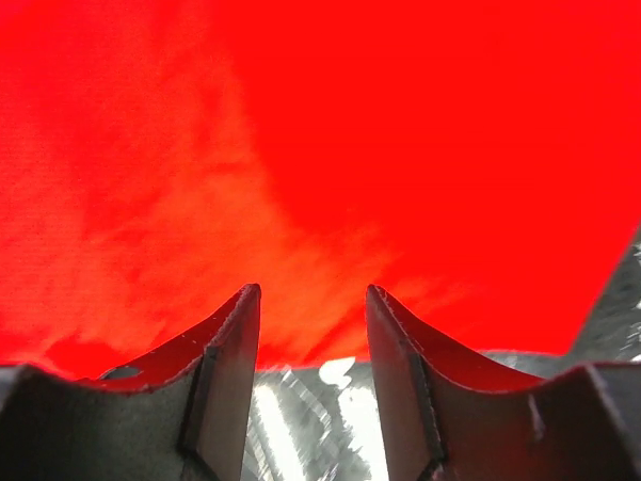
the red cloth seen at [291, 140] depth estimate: 0.199 meters
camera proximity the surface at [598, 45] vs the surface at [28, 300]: The surface at [598, 45]
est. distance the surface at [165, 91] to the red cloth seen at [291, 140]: 0.069 meters
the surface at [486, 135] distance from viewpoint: 0.175 meters
